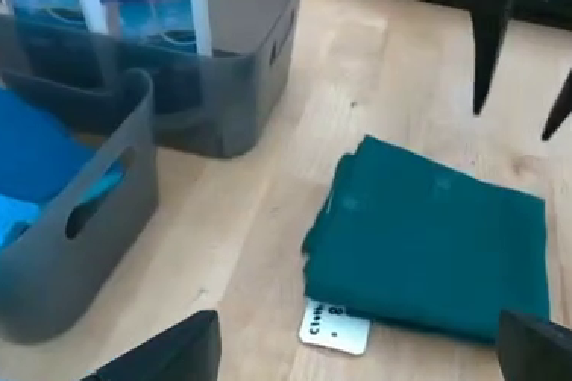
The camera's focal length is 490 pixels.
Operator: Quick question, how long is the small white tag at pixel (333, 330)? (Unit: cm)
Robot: Around 3.5 cm.
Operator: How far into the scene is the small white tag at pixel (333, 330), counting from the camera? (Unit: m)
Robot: Around 0.260 m.
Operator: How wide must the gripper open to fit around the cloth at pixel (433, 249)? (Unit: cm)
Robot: Around 13.6 cm.
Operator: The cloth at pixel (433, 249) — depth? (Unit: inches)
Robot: Around 11.0 in.
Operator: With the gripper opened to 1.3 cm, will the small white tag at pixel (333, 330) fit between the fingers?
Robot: No.
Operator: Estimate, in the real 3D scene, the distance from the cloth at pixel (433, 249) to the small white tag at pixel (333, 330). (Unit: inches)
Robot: Around 2.9 in.
